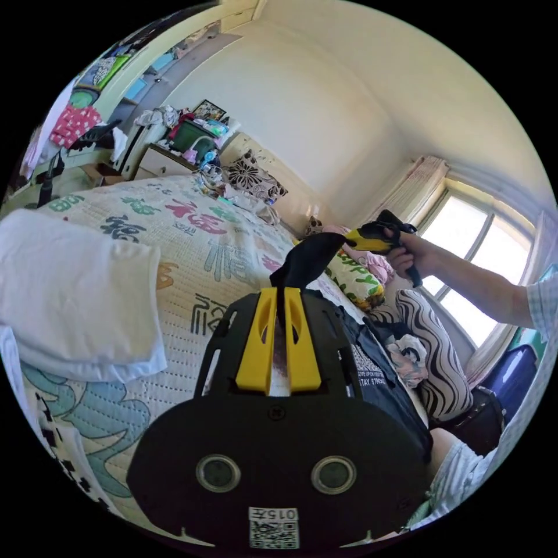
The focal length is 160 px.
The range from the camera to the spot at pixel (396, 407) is 33cm.
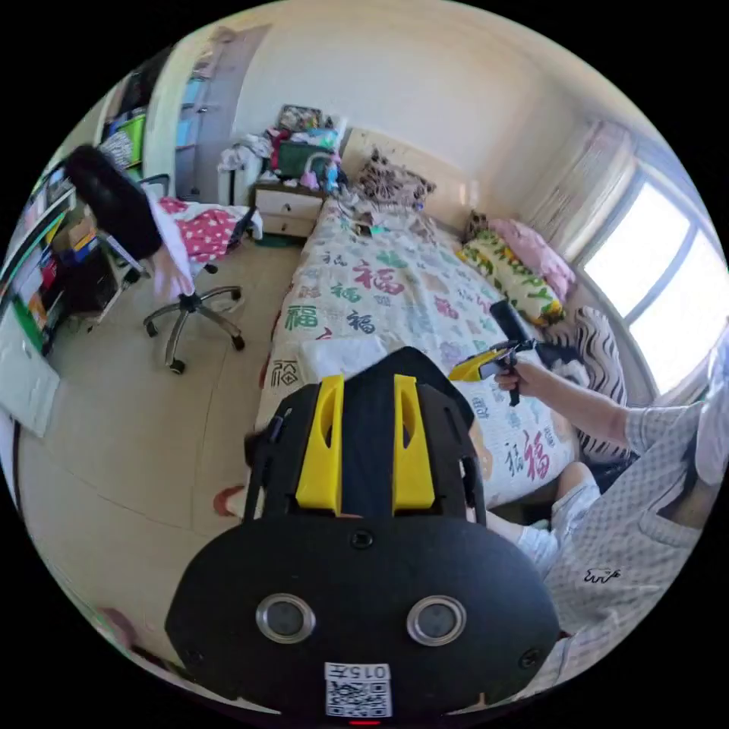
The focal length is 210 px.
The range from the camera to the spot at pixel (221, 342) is 94cm.
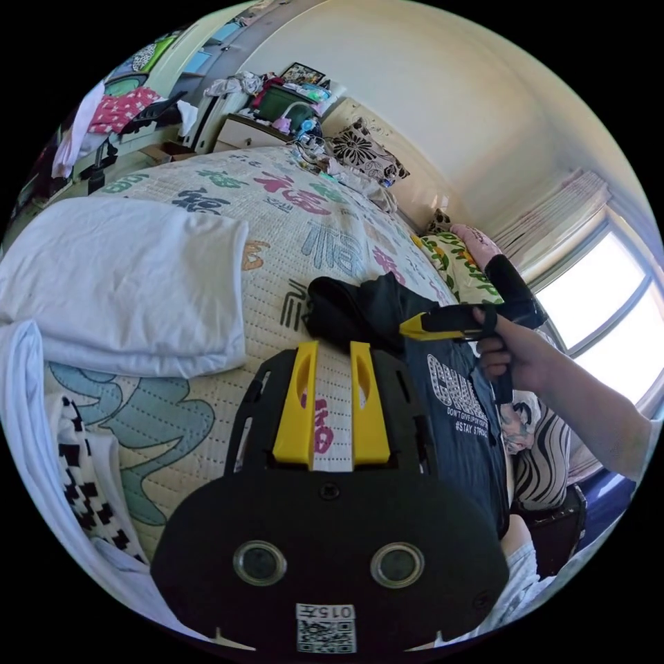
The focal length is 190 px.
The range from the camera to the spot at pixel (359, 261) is 36cm.
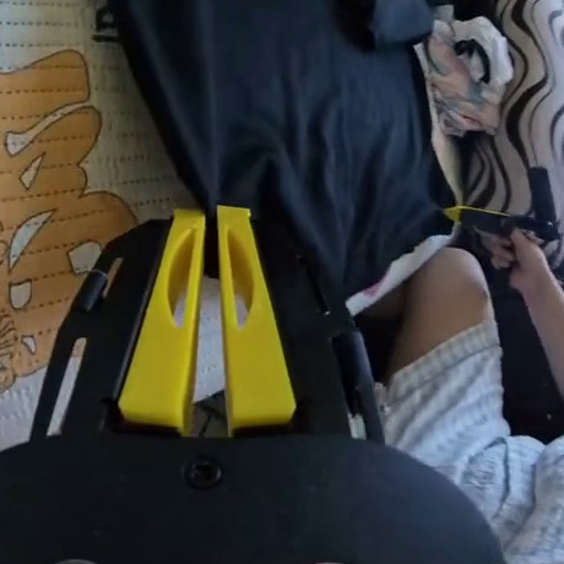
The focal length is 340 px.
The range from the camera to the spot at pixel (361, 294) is 43cm.
